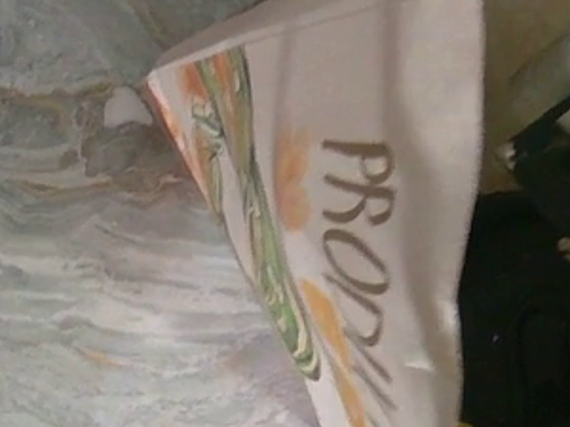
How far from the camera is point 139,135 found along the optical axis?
0.333 meters

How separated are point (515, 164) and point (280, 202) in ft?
0.134

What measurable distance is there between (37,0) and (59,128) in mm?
55

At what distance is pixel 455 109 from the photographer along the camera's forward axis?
0.264ft

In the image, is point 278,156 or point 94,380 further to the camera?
point 94,380

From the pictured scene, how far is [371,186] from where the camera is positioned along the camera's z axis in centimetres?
9.4

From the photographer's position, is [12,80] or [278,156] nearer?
[278,156]

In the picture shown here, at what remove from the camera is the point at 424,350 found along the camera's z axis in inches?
3.41

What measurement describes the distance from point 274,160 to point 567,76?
0.050 m

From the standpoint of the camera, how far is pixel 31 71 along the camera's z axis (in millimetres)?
313

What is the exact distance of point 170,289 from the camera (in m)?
0.341

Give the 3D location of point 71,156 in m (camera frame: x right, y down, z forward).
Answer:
(-0.094, -0.025, 0.322)

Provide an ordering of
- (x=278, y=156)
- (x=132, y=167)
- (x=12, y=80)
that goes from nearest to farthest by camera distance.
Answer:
(x=278, y=156)
(x=12, y=80)
(x=132, y=167)

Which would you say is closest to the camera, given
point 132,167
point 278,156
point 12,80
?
point 278,156

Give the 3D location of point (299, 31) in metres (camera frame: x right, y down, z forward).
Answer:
(0.002, -0.028, 0.114)

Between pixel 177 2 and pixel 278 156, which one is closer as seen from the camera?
pixel 278 156

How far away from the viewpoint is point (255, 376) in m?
0.360

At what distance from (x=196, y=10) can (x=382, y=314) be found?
10.72 inches

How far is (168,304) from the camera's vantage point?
342 millimetres

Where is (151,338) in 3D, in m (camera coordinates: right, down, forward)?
(-0.062, 0.057, 0.339)

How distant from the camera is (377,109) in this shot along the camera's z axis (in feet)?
0.301

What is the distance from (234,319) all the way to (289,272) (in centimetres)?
22.5

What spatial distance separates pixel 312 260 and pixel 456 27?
0.156 ft
